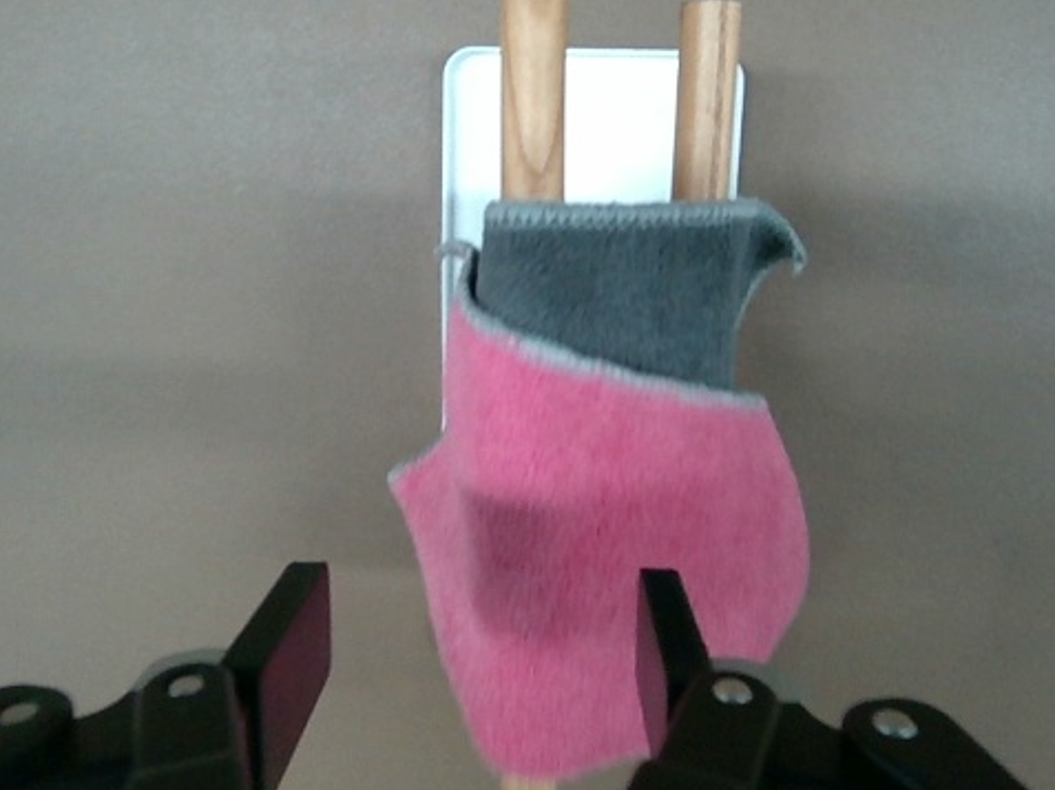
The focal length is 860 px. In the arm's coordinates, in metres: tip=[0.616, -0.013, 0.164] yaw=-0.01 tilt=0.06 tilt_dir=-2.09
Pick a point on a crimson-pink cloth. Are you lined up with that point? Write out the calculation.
Crimson-pink cloth: pixel (576, 472)
Going straight down, the gripper lands at: (495, 563)
Error right in the image ≈ 0.019 m
Error up in the image ≈ 0.022 m
Image right, in the arm's axes = (cos(yaw), sin(yaw)) = (cos(-0.01), sin(-0.01)) = (1.000, -0.010)
Image up, in the arm's axes = (-sin(yaw), cos(yaw)) = (0.010, 1.000)
Move = error right × image right + error up × image up = 0.019 × (1.000, -0.010) + 0.022 × (0.010, 1.000) = (0.019, 0.022) m
Goal = tip + move = (0.616, -0.013) + (0.019, 0.022) = (0.635, 0.009) m
Distance to move = √(0.019² + 0.022²) = 0.029 m
Lined up (within 0.02 m)? 0.029 ≥ 0.02, so no
